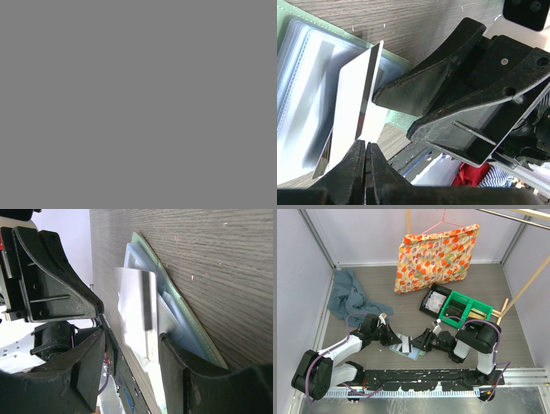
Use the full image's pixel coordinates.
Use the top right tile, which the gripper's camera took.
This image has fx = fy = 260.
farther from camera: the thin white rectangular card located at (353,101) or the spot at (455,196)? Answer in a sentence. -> The thin white rectangular card located at (353,101) is farther.
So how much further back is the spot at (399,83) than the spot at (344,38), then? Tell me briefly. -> Looks like 5.6 cm.
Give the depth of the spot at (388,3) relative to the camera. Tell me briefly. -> Maybe 18.8 cm.
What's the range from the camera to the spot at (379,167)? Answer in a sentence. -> The depth is 9.8 cm.
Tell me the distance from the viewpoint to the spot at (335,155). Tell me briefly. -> Estimated at 17.4 cm.
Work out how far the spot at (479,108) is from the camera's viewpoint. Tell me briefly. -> Estimated at 20.1 cm.
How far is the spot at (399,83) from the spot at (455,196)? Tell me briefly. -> Somewhere around 17.8 cm.
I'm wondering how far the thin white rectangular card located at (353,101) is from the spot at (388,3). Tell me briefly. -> Roughly 7.5 cm.
